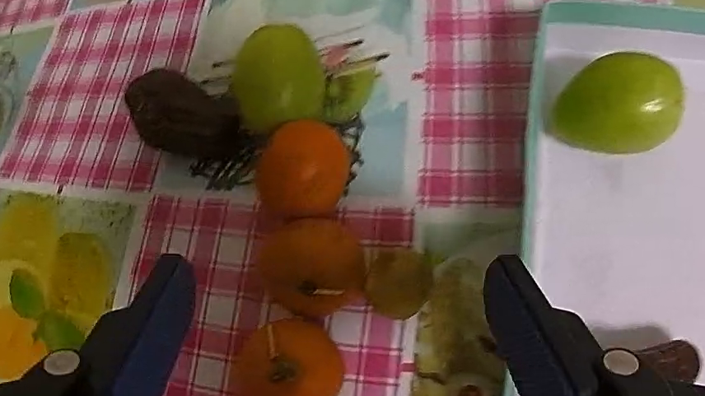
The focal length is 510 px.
vertically in the picture, does the white tray at (x=535, y=142) go down or up to reach the green fruit at (x=277, y=74)?
Answer:
up
When the white tray at (x=535, y=142) is moved to the small olive fruit at (x=398, y=283), does it go right or left in the photo?
Answer:
left
Using the small olive fruit at (x=398, y=283) as the anchor, say whether the green fruit at (x=277, y=74) is right or left of it in the image.
Answer:
left
Toward which side of the frame must the dark brown fruit at (x=181, y=112) be moved to get to the small olive fruit at (x=398, y=283)? Say left or right.
Answer:
right
As seen in the frame, should the small olive fruit at (x=398, y=283) be carried up or down to reach the white tray at (x=535, y=142)?
Answer:
up
Is the small olive fruit at (x=398, y=283) too big across to fit between gripper fingers set to 0.37 inches?
Answer:
yes
With respect to the image's vertical axis, is the dark brown fruit at (x=181, y=112) displaced down or up from the small olive fruit at (x=398, y=283)?
Answer:
up
